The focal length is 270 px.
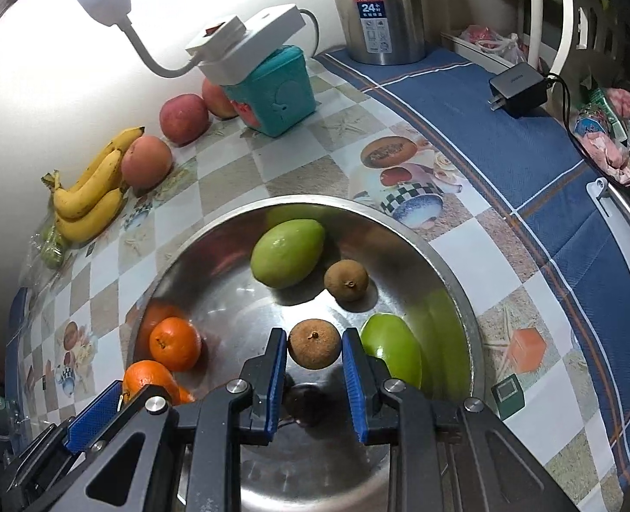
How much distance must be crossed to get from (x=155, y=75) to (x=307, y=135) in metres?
0.29

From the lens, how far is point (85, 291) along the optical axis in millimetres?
258

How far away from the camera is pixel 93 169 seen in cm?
28.5

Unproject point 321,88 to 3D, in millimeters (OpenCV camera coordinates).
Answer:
(10, -224, 306)

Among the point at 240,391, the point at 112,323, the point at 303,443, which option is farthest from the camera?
the point at 112,323

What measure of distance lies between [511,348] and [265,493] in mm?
186

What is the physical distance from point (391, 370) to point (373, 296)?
0.196 feet

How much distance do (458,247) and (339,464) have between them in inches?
6.43

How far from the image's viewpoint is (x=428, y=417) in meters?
0.06

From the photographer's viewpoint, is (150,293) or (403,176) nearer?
(150,293)

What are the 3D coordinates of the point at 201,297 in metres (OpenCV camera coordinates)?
(-0.090, 0.032, 0.198)

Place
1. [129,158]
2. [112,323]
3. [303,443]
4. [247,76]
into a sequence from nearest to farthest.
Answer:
[303,443] < [247,76] < [112,323] < [129,158]

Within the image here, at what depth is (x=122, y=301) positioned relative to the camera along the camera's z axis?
0.752ft

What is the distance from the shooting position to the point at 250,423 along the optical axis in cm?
6.4

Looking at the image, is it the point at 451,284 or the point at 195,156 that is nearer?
the point at 451,284

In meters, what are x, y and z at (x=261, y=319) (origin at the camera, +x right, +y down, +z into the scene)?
(-0.038, 0.045, 0.183)

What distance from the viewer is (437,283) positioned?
134mm

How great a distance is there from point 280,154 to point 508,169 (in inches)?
8.75

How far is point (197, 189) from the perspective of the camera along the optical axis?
26.6cm

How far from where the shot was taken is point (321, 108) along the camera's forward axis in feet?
0.92

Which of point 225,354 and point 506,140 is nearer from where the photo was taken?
point 225,354

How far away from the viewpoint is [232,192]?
246 millimetres

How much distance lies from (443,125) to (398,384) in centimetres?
25.0
